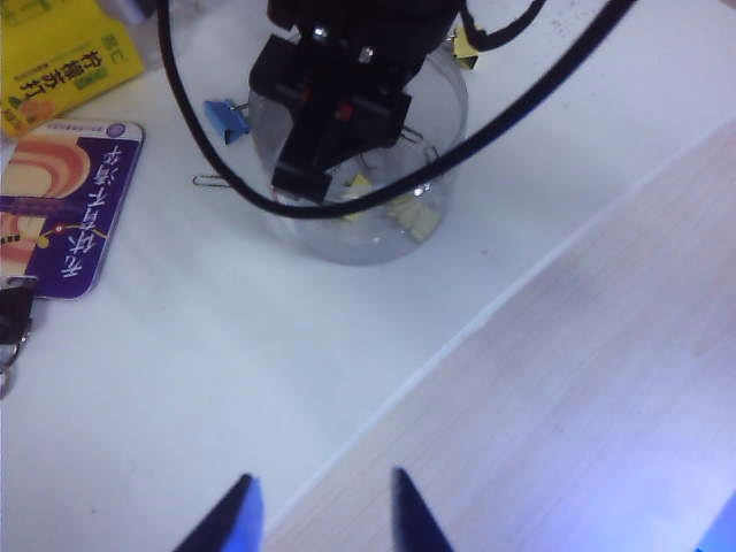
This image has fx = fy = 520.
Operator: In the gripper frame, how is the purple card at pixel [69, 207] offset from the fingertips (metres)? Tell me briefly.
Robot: Move 0.157 meters left, 0.024 meters down and 0.196 meters forward.
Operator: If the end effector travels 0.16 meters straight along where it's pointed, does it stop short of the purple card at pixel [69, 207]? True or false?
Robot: True
